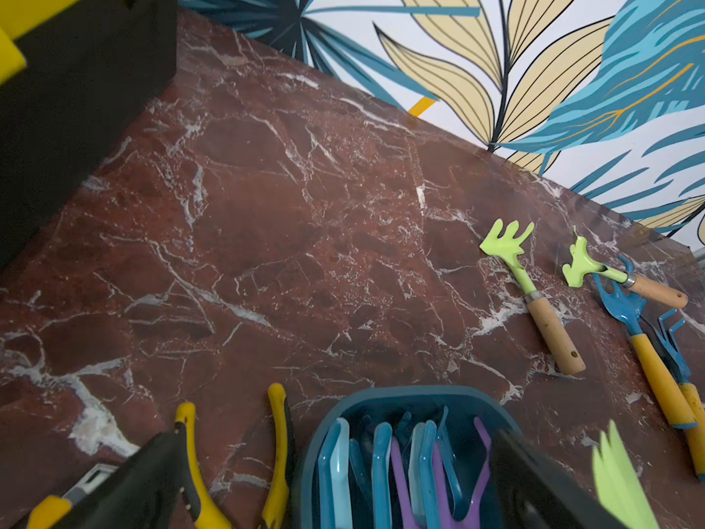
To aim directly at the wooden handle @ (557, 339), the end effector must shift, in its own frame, down.
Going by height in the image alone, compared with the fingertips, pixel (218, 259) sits higher.
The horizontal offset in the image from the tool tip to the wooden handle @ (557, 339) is 243 mm to the right.
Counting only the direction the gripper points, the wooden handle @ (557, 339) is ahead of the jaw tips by 219 mm.
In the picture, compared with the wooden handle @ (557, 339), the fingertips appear lower.
